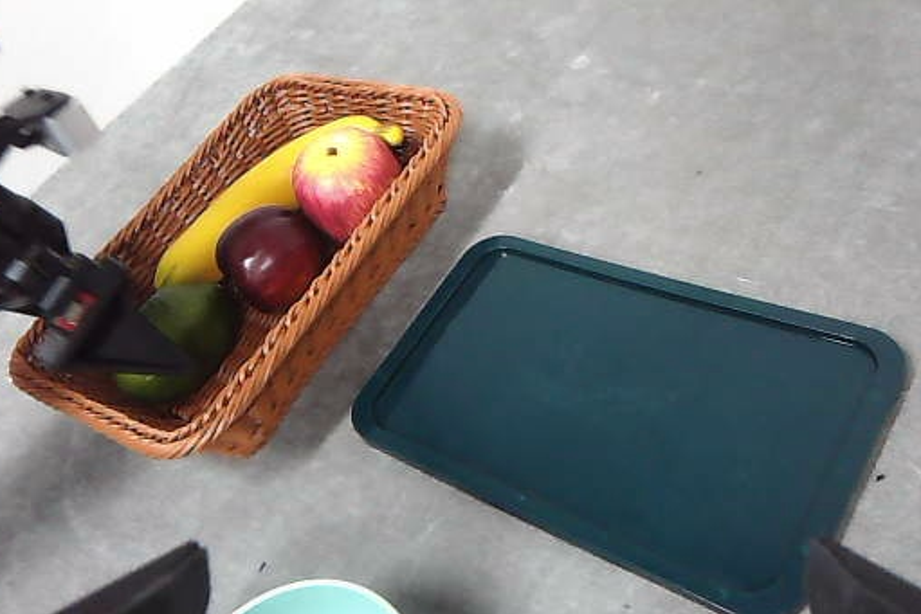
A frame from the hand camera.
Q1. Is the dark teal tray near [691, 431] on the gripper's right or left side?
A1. right

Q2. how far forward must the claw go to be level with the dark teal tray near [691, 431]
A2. 26.5 centimeters

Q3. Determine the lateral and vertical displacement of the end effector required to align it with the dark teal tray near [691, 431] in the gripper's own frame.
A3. right: 9.2 centimeters; down: 10.4 centimeters

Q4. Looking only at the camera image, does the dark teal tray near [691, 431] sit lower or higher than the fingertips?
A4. higher

